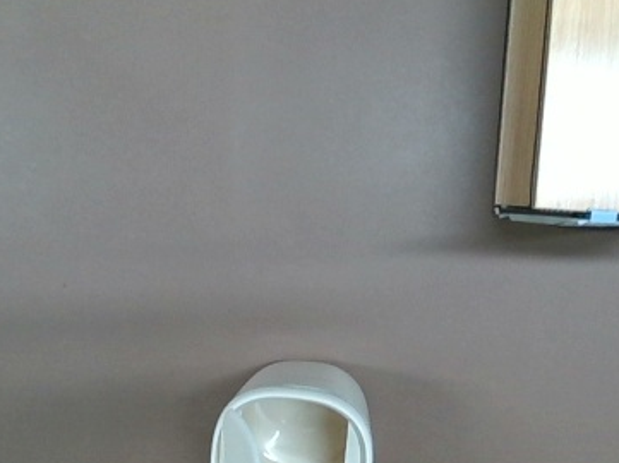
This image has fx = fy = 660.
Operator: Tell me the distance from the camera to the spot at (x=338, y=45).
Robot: 25.2in.
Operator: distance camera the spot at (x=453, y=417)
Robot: 25.4in.
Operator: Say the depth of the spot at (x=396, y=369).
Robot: 25.5in.
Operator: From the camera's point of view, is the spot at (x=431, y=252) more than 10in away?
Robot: Yes.
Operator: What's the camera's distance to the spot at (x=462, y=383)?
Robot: 25.3in.
